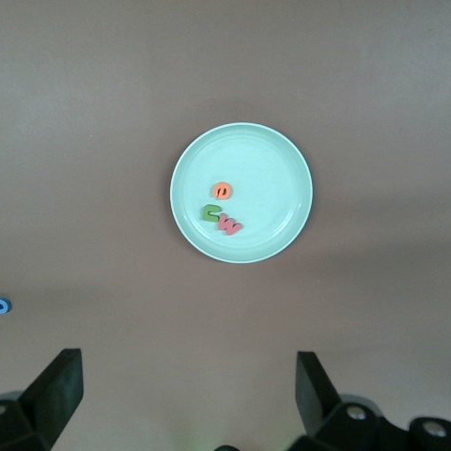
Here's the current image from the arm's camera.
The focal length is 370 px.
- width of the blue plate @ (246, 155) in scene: 19.8cm
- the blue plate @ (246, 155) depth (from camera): 51.5cm
